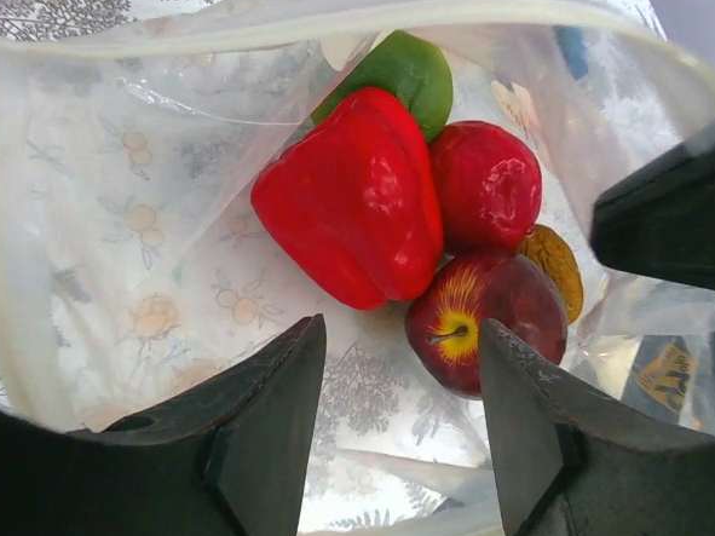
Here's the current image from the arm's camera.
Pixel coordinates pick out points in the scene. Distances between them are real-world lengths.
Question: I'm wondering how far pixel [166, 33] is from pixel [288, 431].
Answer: 22.9 cm

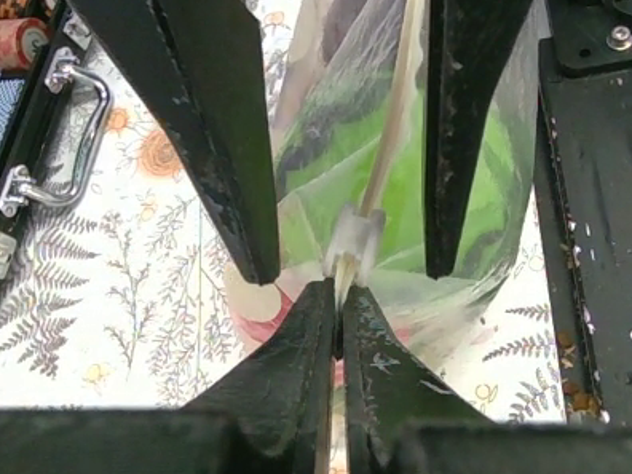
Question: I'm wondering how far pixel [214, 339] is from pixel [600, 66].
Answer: 27.3 cm

